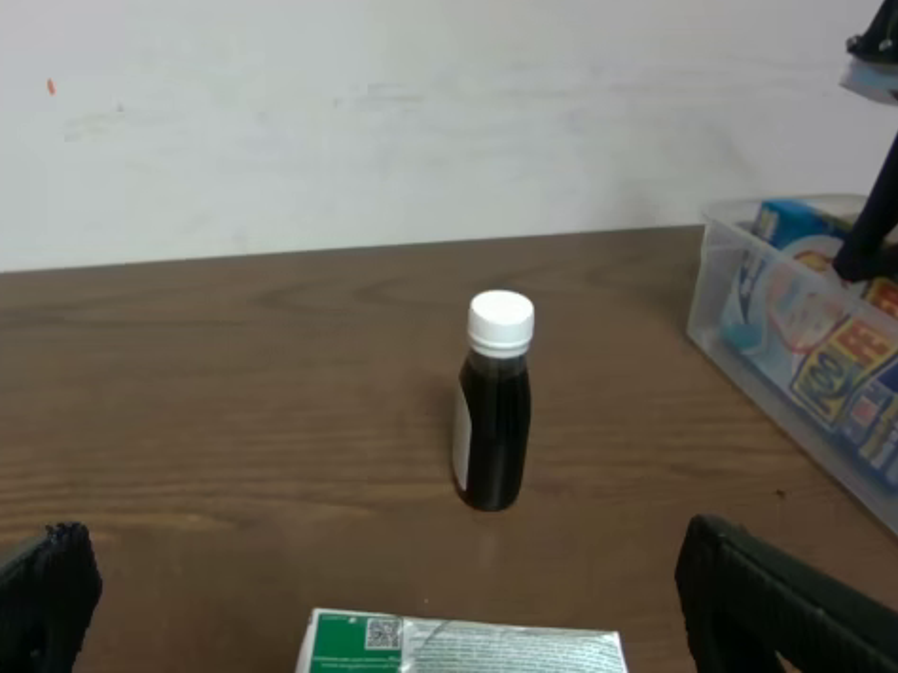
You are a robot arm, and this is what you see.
> Report the depth value at the bottle at pixel column 495, row 391.
~11.4 in
> teleop here, will the bottle at pixel column 495, row 391 fit between the pads at 0.77 in open?
nope
